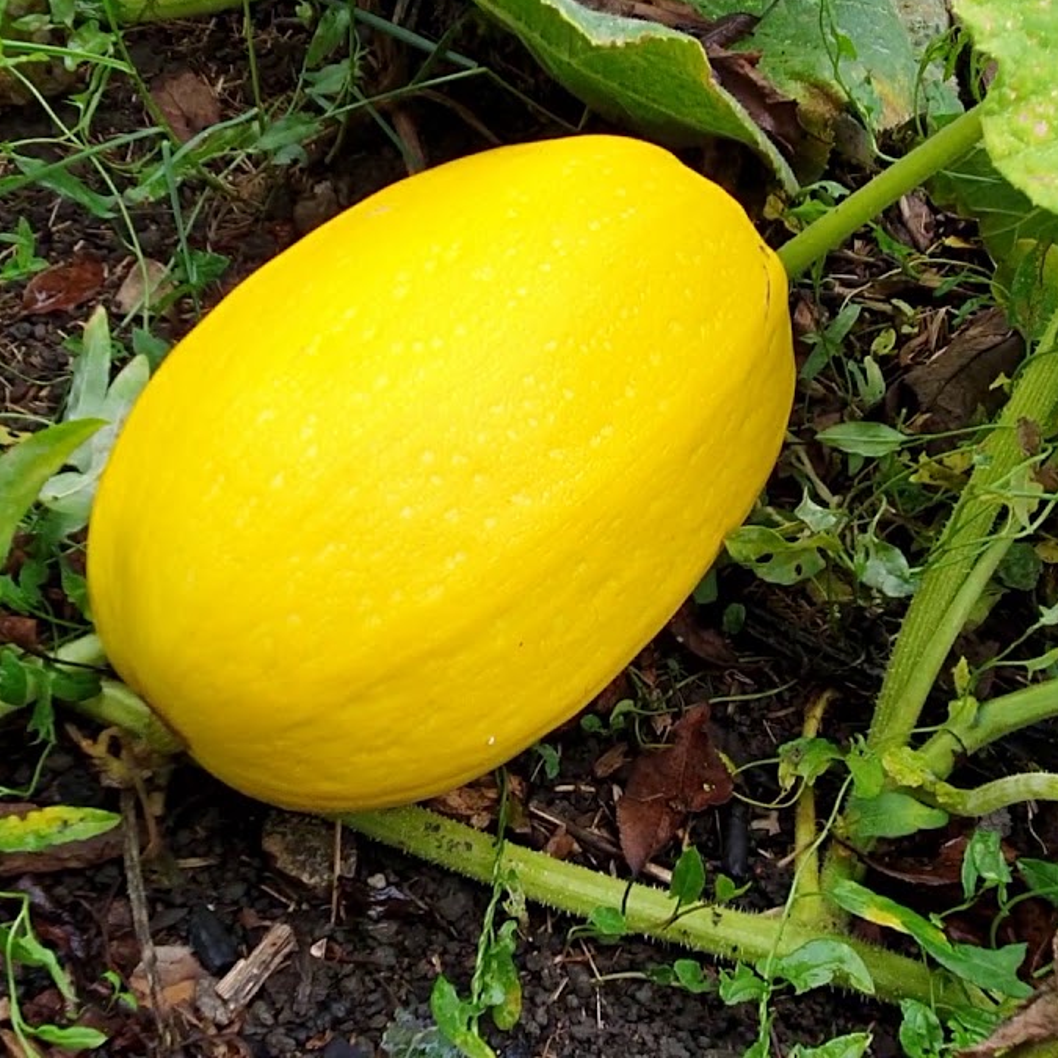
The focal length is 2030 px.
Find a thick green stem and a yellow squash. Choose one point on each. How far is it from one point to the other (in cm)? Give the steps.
Thick green stem: pixel (637, 903), depth ≈ 60.5 cm
Yellow squash: pixel (444, 467), depth ≈ 54.7 cm
Difference in the image plane ≈ 14.1 cm
Depth difference = 60.5 - 54.7 = 5.8 cm
Straight-line distance = √(difference in the image plane² + depth difference²) = √(14.1² + 5.8²) = 15.2 cm
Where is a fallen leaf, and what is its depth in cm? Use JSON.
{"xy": [671, 787], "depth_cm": 64.0}
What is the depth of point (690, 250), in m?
0.60
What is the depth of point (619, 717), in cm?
64.8
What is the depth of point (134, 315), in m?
0.70
